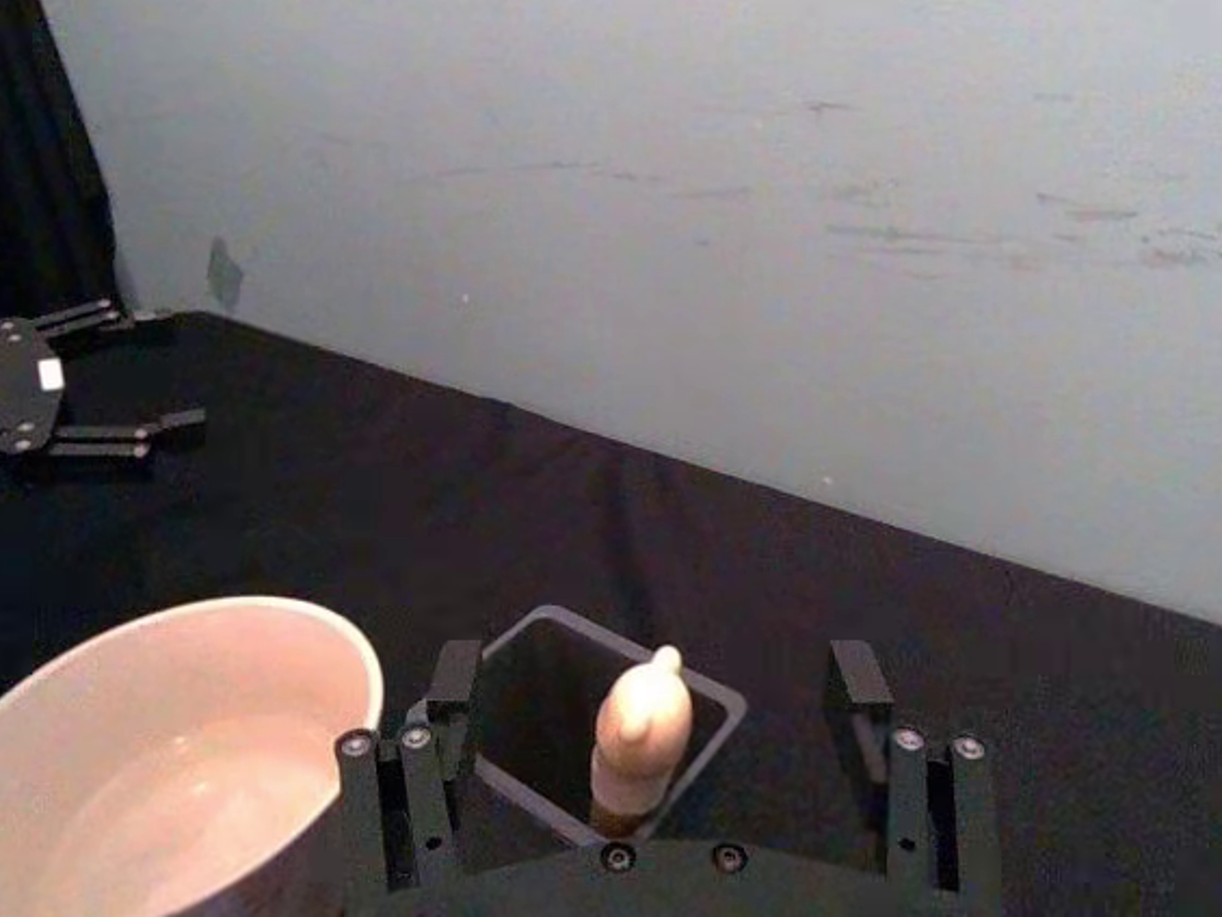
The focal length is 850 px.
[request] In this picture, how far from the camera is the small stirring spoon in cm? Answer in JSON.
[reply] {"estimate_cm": 14.8}
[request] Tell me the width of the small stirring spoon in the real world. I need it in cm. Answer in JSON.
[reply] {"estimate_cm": 1.7}
